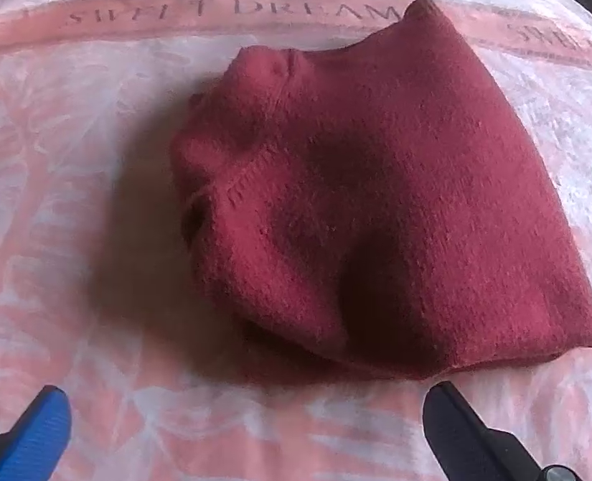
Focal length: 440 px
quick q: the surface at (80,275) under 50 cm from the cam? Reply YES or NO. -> YES
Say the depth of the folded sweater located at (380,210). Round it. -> 22 cm
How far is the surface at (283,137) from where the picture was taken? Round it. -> 26 cm
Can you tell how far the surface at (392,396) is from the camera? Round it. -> 22 cm
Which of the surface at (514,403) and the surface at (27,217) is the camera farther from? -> The surface at (27,217)
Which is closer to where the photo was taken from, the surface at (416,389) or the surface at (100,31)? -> The surface at (416,389)
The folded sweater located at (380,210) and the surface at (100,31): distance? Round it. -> 40 cm
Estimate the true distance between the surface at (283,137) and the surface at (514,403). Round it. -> 21 cm
